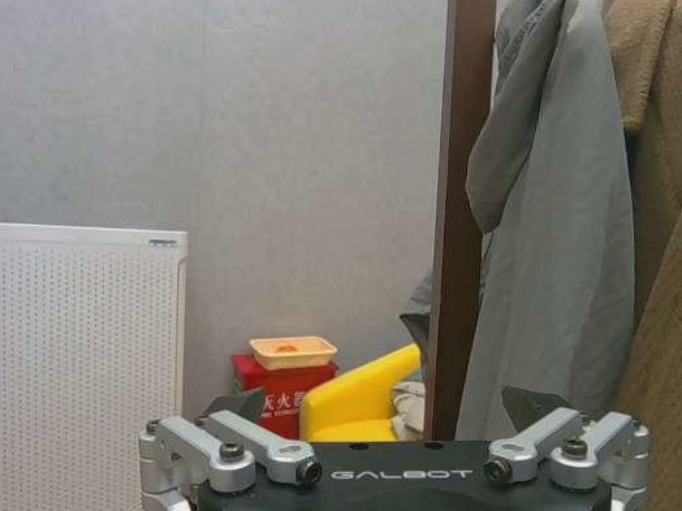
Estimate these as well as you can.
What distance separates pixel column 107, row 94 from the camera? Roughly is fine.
1.6 meters
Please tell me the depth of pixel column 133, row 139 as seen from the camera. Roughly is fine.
1.7 meters
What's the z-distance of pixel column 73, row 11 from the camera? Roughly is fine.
1.6 meters
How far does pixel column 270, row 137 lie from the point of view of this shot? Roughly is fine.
1.8 meters
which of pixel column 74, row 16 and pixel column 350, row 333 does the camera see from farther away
pixel column 350, row 333
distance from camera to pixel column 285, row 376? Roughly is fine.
1.5 meters
